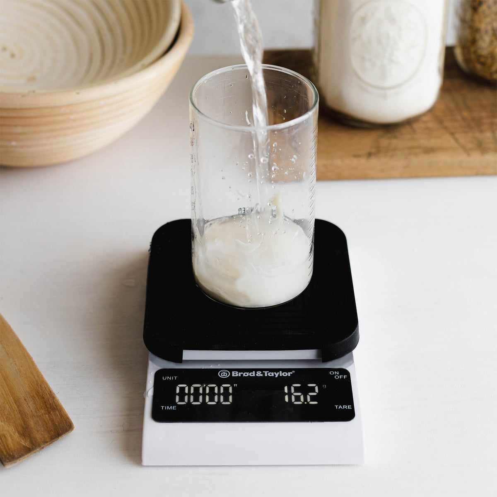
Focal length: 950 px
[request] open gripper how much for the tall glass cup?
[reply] 6.0 cm.
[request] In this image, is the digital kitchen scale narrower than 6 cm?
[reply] No.
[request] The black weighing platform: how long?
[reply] 10.5 cm.
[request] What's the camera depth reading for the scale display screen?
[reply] 46.1 cm.
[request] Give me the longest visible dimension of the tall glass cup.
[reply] 11.6 cm.
